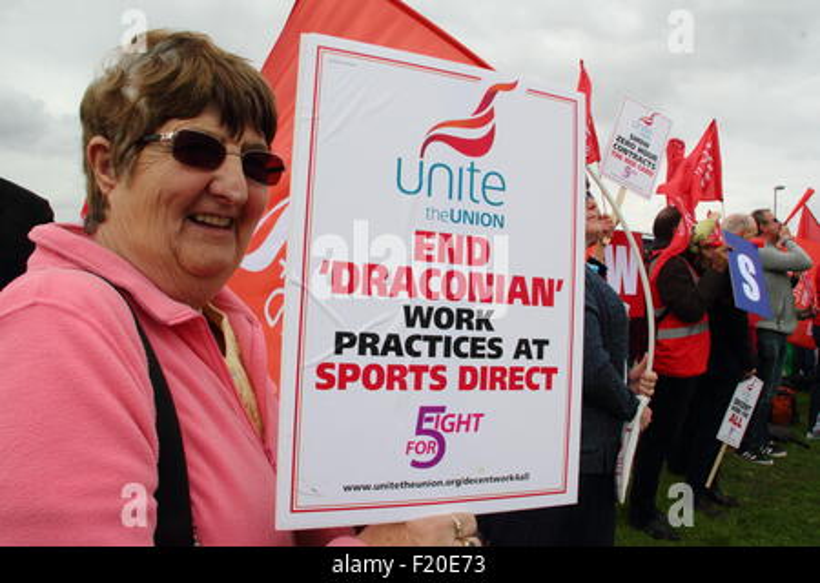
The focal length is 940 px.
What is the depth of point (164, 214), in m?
1.36
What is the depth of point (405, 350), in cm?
139.1
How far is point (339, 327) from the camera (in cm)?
135.7
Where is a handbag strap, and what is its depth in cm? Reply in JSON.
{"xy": [166, 456], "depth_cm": 123.6}
